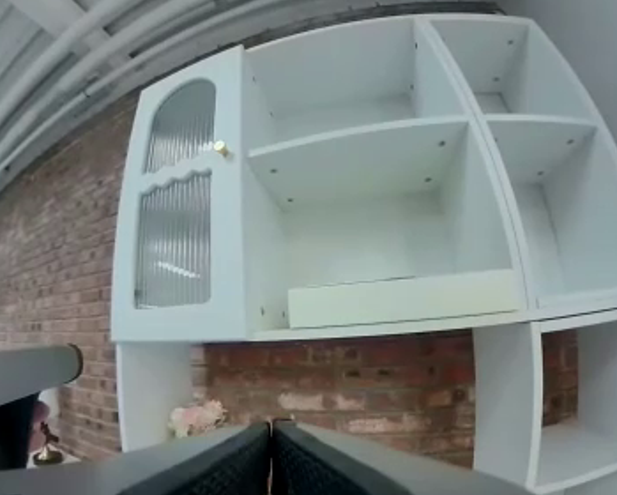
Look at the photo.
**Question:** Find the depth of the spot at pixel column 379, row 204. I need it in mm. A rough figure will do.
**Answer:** 649 mm.

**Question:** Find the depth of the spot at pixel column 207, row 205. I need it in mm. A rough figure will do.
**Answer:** 438 mm.

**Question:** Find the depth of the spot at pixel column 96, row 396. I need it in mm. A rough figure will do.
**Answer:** 733 mm.

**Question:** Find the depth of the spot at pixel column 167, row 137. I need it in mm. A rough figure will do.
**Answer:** 522 mm.

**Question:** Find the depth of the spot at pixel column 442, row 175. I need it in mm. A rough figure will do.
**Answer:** 574 mm.

